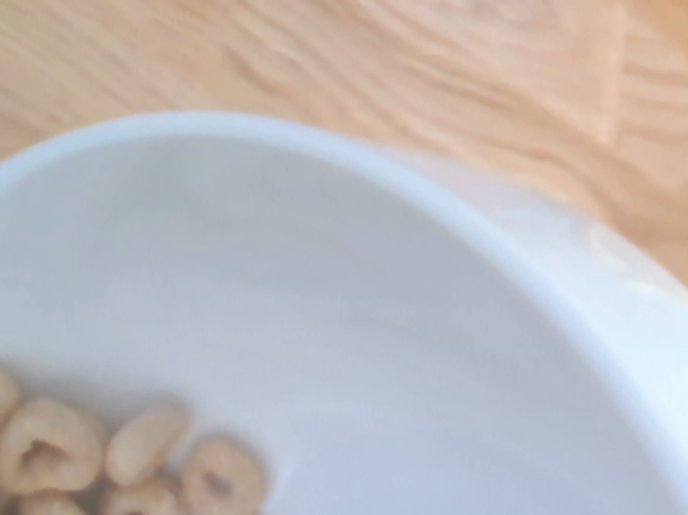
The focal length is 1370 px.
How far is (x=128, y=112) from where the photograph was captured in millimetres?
290

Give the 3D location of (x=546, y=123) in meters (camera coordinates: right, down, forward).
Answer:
(0.058, -0.039, 0.394)

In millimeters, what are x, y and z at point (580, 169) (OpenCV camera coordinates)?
(70, -26, 404)

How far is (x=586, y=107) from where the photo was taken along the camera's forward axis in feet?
1.346

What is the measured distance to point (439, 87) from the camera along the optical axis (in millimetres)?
362

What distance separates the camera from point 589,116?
411 millimetres

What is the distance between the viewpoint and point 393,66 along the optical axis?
0.350m

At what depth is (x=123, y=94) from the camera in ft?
0.949

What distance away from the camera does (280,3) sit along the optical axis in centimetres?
32.4

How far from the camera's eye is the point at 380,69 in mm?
347

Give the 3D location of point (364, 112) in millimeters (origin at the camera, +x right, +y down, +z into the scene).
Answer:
(5, -36, 340)

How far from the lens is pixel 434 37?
36.3 centimetres
